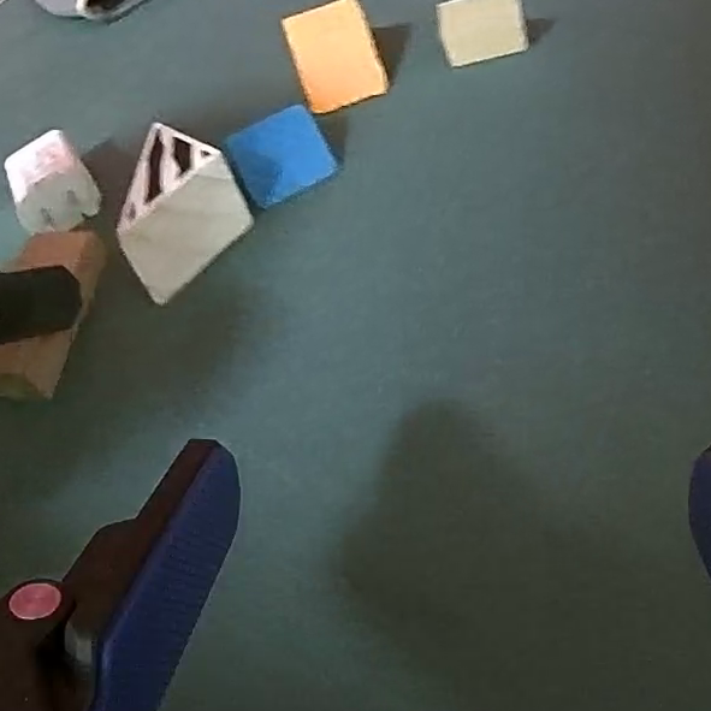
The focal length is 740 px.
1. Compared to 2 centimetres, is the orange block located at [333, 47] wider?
Yes
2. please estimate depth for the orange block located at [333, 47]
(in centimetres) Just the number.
27
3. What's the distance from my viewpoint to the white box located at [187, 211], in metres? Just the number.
0.21
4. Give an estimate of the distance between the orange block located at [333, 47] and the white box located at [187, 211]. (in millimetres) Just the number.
97
